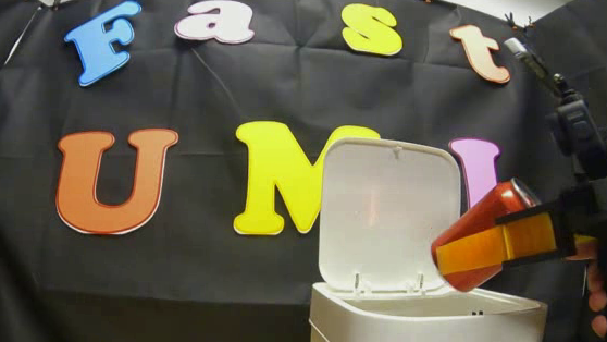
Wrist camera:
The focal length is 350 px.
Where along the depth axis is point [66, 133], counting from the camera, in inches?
Somewhere near 28.8 in.

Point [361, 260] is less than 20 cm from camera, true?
no

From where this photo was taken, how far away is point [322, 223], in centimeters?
38.2 cm or so.

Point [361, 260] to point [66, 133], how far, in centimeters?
roughly 77.7 cm

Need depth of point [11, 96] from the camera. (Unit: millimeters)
Somewhere near 678 mm.

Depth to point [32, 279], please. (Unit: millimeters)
571 mm from the camera.

